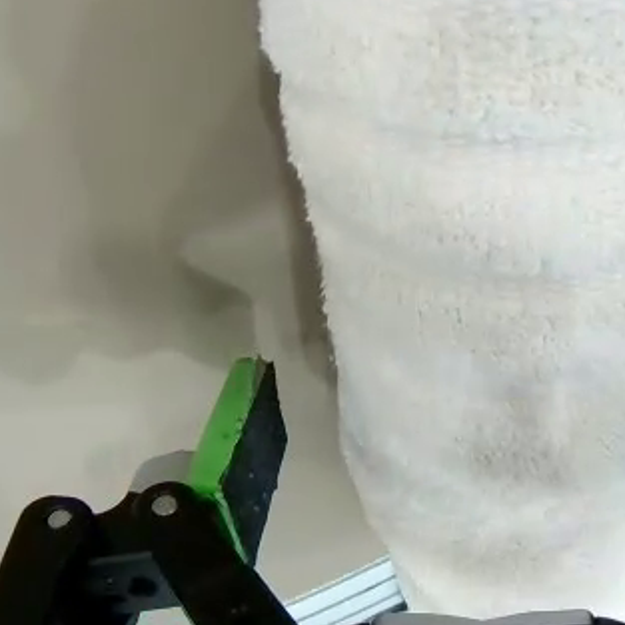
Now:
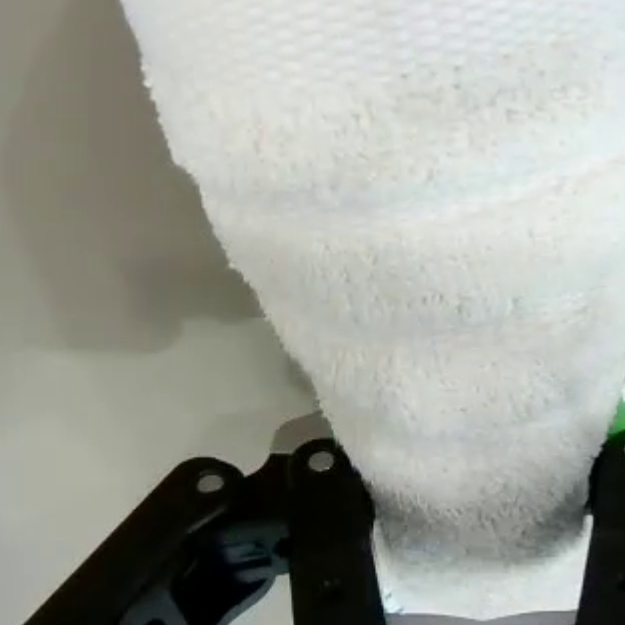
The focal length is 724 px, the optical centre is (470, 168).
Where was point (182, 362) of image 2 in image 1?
[258, 289]
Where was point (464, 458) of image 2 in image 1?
[613, 378]
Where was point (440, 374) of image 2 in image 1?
[617, 285]
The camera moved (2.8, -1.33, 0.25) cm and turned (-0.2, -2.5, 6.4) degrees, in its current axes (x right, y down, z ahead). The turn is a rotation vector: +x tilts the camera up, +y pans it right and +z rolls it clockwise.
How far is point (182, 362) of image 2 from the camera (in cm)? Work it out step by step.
Match in image 1: (258, 289)
Lens distortion: too large to triangulate
Estimated depth: about 14.8 cm
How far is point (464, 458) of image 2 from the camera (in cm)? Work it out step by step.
Match in image 1: (613, 378)
Lens distortion: too large to triangulate
Estimated depth: about 9.4 cm
